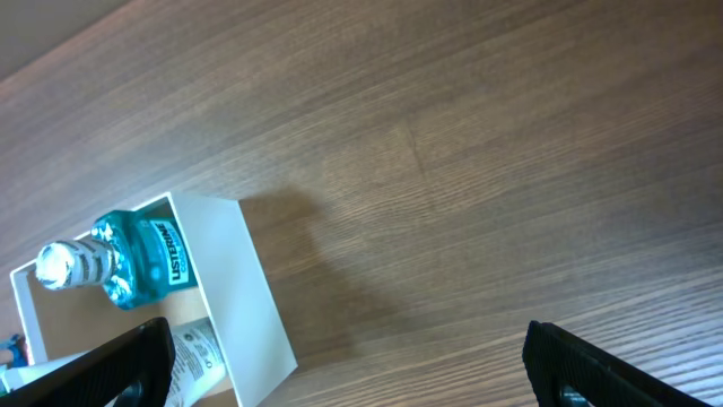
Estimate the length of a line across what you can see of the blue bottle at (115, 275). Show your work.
Physical span ≈ 7.0 cm
Edge pixels: (97, 220), (126, 309)
Span in pixels = √((126 − 97)² + (309 − 220)²) = 94 px
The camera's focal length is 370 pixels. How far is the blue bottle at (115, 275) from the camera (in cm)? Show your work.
Distance = focal length × physical span / span in pixels = 370 × 7.0 / 94 = 27.6 cm
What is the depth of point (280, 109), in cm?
39.2
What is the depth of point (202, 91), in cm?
41.6
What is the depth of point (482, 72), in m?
0.346
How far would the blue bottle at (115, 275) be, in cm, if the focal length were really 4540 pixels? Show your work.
Distance = focal length × physical span / span in pixels = 4540 × 7.0 / 94 = 338.1 cm
